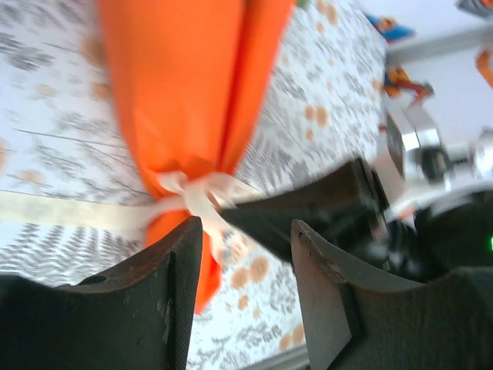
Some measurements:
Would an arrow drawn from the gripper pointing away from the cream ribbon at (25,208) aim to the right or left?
Right
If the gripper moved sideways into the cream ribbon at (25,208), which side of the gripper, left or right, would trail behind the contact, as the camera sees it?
Right
